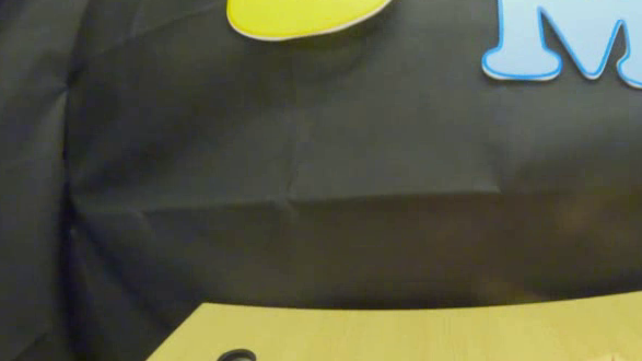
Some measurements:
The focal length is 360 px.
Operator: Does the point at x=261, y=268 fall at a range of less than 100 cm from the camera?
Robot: Yes
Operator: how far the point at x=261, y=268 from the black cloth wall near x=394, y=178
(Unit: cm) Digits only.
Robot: 28.5
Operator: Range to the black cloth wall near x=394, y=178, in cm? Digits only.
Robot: 48.9
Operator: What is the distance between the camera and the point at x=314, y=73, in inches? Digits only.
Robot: 20.4
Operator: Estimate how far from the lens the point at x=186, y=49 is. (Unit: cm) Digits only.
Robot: 59.4
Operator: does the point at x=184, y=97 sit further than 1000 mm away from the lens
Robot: No
